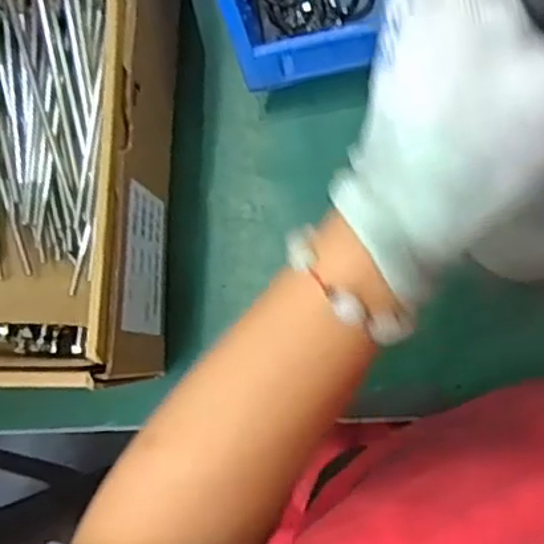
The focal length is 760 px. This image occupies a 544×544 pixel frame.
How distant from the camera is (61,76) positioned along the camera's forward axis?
46.2cm

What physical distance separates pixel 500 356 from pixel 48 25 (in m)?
0.332

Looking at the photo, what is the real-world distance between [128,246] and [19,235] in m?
0.082

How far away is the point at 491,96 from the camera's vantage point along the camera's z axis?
230 mm

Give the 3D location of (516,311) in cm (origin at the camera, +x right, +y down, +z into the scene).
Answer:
(14.8, 2.4, 44.3)

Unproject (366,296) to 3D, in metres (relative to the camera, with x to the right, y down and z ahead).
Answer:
(0.034, 0.009, 0.266)

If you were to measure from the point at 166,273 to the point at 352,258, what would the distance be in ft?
0.751

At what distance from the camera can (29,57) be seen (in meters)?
0.467

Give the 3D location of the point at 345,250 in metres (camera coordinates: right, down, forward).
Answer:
(0.027, -0.008, 0.269)

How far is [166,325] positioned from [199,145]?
0.116 metres

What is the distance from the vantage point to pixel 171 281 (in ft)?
1.578

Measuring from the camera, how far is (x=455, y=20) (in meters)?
0.234

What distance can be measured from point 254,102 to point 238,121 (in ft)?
0.053

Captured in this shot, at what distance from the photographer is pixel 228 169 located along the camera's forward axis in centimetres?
49.3

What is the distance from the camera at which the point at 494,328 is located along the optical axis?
17.52 inches

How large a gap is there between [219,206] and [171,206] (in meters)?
0.030

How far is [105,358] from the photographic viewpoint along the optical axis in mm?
391

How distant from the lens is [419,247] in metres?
0.252
